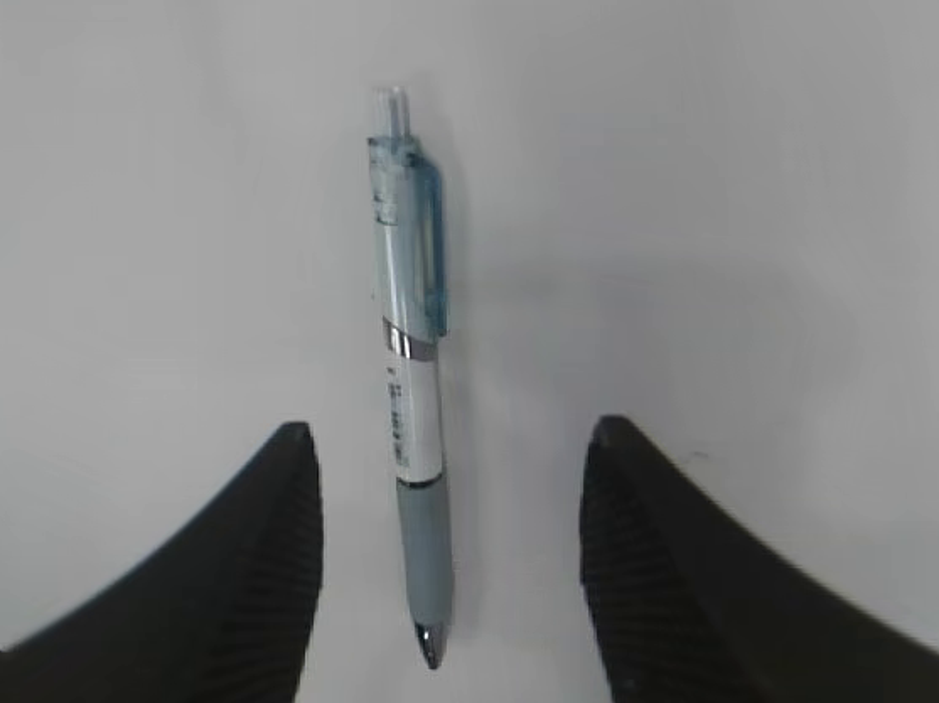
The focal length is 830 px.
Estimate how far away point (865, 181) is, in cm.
17.8
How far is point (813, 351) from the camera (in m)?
0.188
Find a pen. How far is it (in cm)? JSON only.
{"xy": [408, 225], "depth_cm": 18.8}
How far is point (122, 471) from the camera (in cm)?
22.8
